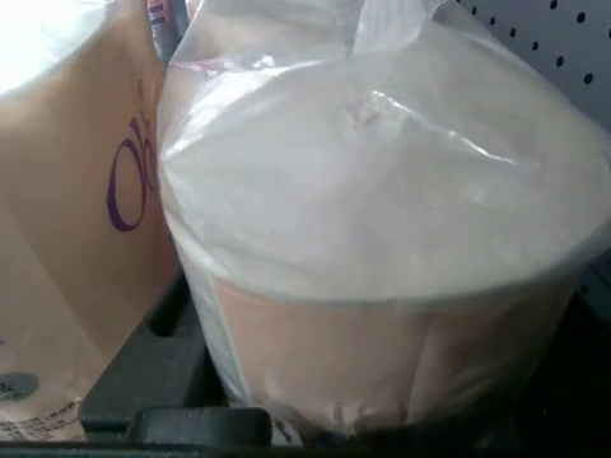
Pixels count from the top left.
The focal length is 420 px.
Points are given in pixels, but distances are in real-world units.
distance between point <29, 135> and point <83, 370>:
7.0 centimetres
point <124, 186> range from camera:
10.5 centimetres
depth to point <126, 293>:
11.8 centimetres
point <546, 47> z-depth:
27.3 centimetres
lens-to-point <112, 196> distance:
10.2 centimetres
nearer of point <83, 370> and point <29, 135>:
point <29, 135>
viewer distance to point <121, 305>:
11.9 centimetres
